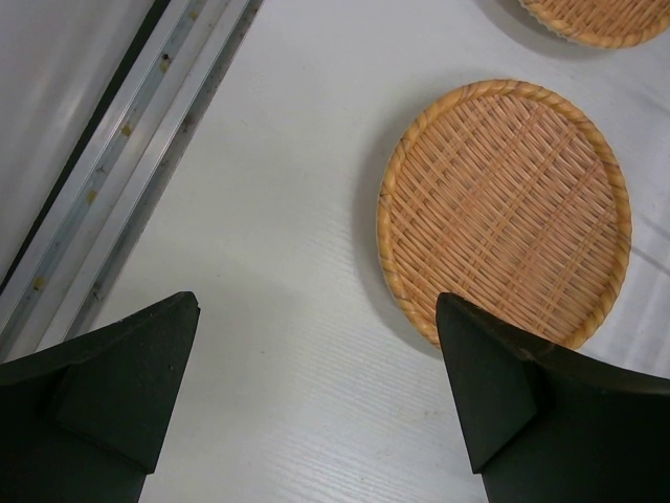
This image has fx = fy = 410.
Let me know the depth of point [566, 368]. Measure in metres. 0.079
need distance point [252, 227] to point [341, 408]
Measure in metres. 0.116
Point [178, 459]: less than 0.5m from camera? Return a boolean. True
